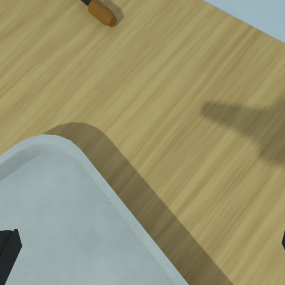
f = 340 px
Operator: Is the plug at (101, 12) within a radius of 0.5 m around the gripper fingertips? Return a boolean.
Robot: true
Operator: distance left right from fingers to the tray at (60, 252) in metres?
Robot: 0.059 m to the left
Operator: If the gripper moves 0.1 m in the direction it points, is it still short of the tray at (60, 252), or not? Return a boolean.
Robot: false
